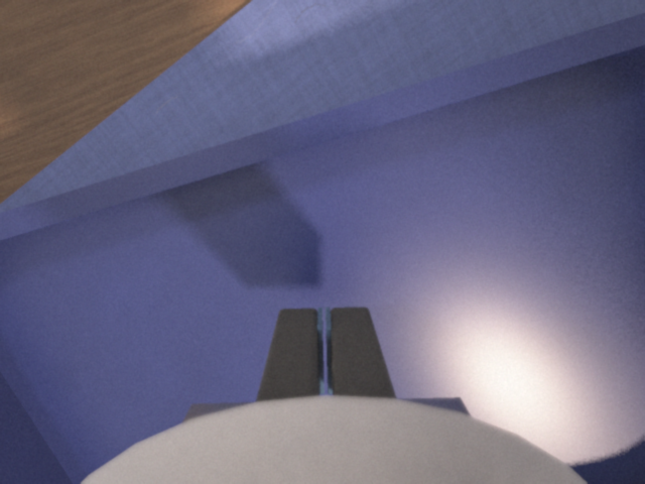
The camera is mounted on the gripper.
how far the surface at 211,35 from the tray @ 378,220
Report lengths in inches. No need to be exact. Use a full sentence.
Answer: The 3D distance between the surface at 211,35 and the tray @ 378,220 comes to 3 in.
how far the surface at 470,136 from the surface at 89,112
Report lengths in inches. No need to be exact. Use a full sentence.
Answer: The 3D distance between the surface at 470,136 and the surface at 89,112 comes to 6 in.
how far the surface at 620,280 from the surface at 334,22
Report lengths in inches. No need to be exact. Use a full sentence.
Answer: The 3D distance between the surface at 620,280 and the surface at 334,22 comes to 6 in.
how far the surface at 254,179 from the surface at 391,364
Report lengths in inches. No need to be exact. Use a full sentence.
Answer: The 3D distance between the surface at 254,179 and the surface at 391,364 comes to 4 in.
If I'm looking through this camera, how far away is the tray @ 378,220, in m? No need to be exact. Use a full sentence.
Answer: The z-distance from the camera to the tray @ 378,220 is 0.13 m.
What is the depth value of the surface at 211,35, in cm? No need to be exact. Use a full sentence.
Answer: The range from the camera to the surface at 211,35 is 12 cm.
